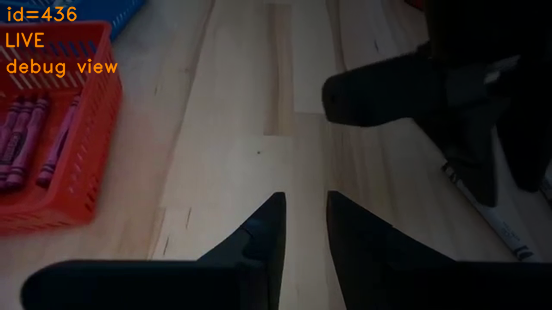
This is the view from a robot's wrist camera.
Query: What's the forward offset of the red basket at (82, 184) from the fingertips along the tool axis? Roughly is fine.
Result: 56 millimetres
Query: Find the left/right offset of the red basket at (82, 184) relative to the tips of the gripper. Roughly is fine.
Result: 131 millimetres left
